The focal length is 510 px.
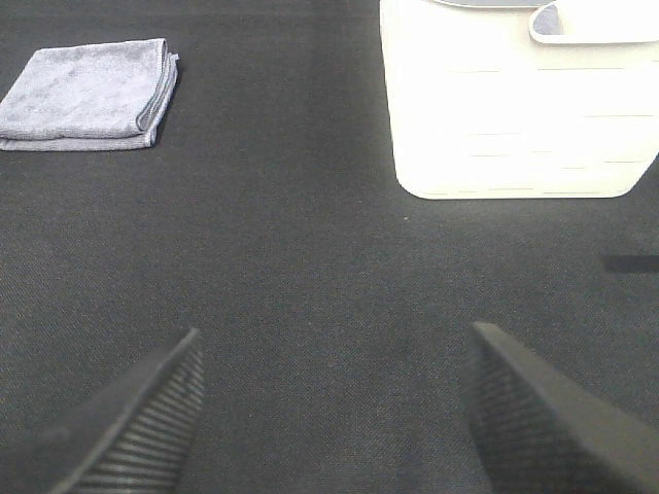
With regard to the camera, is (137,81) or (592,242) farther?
(137,81)

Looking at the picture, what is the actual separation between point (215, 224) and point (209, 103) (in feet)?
0.58

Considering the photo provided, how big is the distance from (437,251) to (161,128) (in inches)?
12.39

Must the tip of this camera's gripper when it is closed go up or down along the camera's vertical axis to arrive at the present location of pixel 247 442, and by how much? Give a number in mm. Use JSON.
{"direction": "down", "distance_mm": 109}

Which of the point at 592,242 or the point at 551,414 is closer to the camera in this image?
the point at 551,414

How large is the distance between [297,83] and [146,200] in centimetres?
22.0

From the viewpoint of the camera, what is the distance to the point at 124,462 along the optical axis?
77mm

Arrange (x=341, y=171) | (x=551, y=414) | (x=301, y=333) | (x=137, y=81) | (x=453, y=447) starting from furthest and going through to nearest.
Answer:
(x=137, y=81), (x=341, y=171), (x=301, y=333), (x=453, y=447), (x=551, y=414)

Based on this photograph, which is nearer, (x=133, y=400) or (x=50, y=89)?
(x=133, y=400)

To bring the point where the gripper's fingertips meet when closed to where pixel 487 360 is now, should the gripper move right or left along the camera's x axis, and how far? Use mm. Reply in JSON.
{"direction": "right", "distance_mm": 32}

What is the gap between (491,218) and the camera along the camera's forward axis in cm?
45.9

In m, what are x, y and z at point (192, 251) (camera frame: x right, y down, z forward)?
(-0.118, 0.019, 0.442)

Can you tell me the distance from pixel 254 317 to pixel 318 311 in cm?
5.0

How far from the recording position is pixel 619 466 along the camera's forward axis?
6.4cm

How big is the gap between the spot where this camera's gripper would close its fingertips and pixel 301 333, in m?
0.28

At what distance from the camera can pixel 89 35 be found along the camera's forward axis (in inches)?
25.86

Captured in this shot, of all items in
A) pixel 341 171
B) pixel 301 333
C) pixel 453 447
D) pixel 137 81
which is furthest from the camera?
pixel 137 81

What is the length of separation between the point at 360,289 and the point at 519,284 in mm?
127

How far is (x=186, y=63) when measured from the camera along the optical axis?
0.62 metres

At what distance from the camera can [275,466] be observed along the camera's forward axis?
13.11 inches

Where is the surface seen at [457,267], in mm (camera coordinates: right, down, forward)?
(106, 31, 427)

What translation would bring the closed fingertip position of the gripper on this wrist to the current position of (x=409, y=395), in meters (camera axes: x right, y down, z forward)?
(0.055, 0.085, 0.240)

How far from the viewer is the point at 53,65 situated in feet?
1.92

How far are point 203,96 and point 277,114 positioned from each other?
0.300ft

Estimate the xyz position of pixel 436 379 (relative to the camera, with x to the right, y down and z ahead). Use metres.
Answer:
(0.075, 0.107, 0.367)

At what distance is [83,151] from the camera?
1.716ft

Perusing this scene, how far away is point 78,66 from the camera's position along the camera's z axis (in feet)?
1.92
